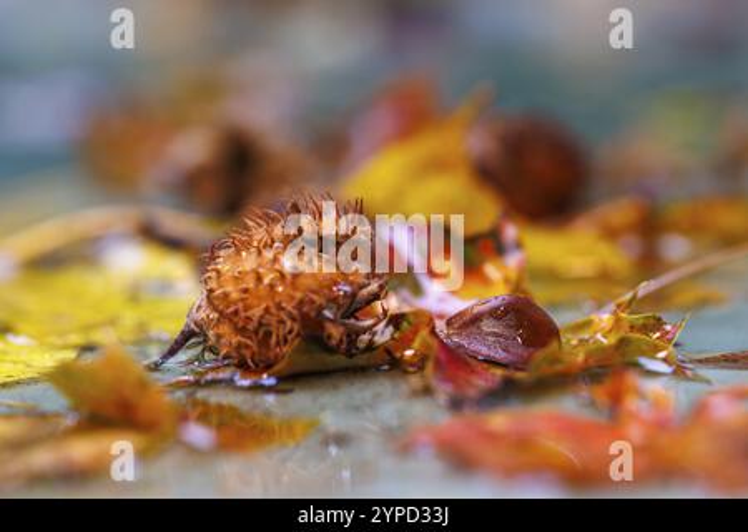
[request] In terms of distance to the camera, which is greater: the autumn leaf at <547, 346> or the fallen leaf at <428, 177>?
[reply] the fallen leaf
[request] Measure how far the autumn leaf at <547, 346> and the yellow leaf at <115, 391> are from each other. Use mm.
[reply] 50 millimetres
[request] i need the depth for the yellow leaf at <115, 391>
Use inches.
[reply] 7.0 inches
